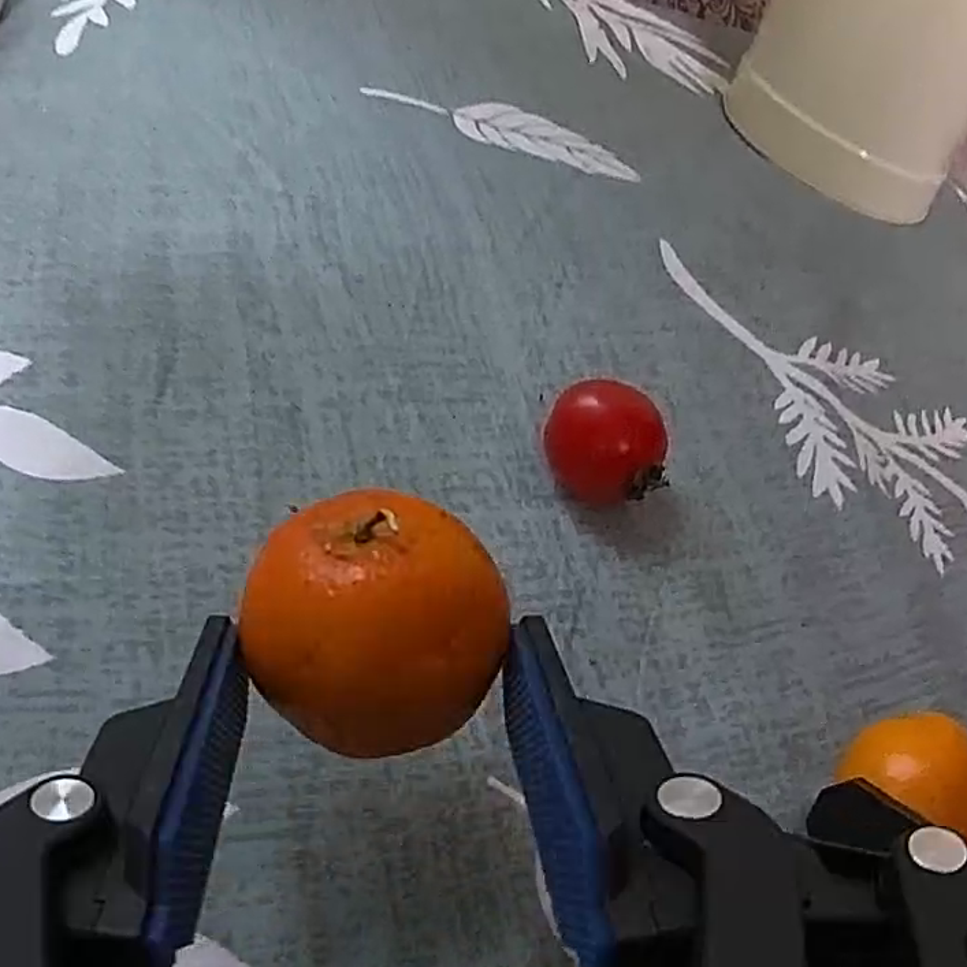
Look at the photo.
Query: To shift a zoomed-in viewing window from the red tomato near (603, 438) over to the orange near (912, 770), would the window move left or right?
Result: right
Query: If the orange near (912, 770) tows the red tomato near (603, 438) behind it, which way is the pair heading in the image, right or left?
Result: right
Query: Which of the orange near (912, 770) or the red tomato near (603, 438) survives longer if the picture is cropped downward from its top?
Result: the orange
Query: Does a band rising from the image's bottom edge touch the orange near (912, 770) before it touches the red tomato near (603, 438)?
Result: yes
